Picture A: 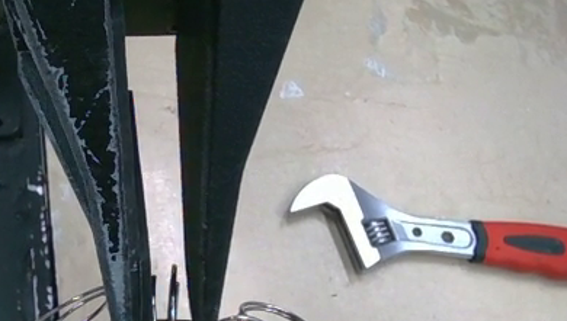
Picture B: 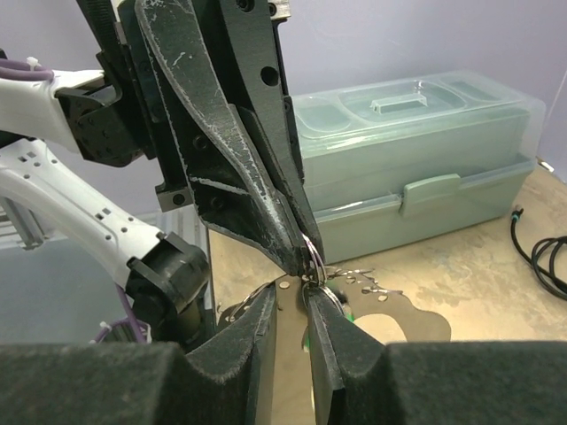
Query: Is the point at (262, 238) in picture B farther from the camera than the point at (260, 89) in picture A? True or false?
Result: True
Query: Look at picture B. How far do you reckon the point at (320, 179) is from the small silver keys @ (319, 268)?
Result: 37.2 centimeters
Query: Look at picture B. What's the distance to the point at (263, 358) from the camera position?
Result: 8.2 centimeters
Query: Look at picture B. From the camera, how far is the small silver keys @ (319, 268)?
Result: 14.1 centimeters
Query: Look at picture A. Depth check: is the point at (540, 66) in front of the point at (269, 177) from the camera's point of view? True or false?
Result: False
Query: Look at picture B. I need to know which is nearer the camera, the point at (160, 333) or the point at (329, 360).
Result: The point at (329, 360)
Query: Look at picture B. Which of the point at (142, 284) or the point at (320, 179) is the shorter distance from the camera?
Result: The point at (142, 284)
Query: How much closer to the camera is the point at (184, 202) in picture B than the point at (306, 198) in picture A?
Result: 22.1 centimeters
